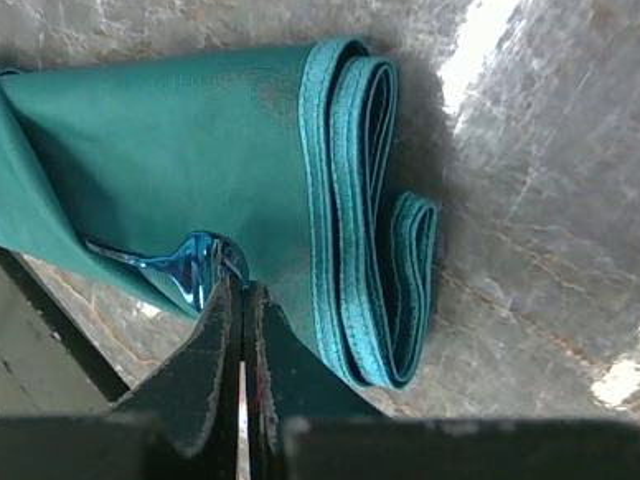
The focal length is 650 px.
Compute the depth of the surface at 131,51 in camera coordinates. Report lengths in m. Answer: It's about 0.224 m away.
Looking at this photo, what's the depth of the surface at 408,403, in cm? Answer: Depth: 20.0 cm.
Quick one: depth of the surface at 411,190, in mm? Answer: The depth is 176 mm.
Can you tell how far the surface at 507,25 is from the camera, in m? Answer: Looks like 0.148 m.
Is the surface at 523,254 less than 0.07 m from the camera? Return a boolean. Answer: False
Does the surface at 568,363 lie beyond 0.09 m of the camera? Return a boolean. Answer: True
